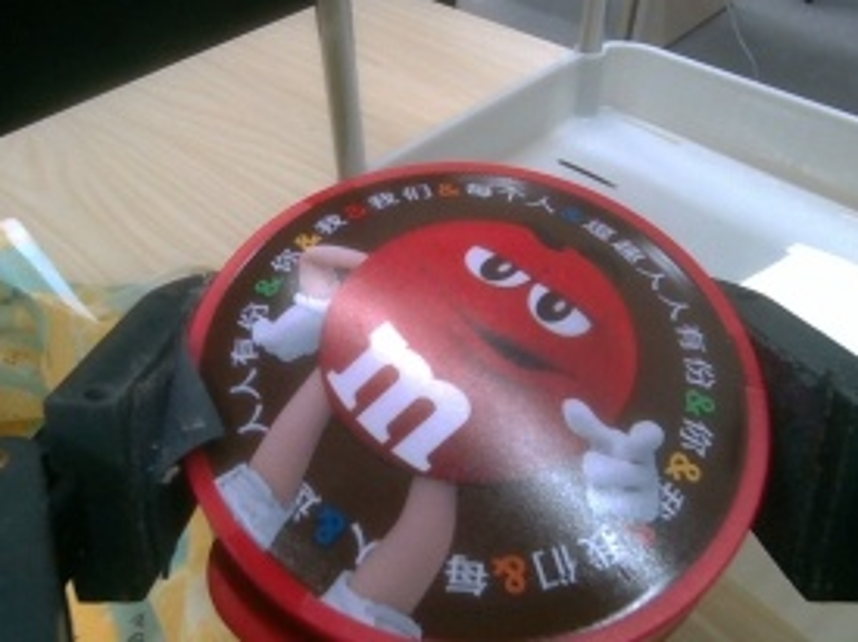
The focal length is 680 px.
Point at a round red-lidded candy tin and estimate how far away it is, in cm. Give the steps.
Position in the image: (482, 472)
Edge pixels: (213, 400), (762, 400)
Apparent size = 762 − 213 = 549 px
Physical size ≈ 6.2 cm
Distance from the camera = focal length × physical size ÷ apparent size = 680 × 6.2 ÷ 549 = 7.7 cm
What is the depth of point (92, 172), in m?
0.422
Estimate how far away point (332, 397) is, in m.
0.076
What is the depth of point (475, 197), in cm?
9.5
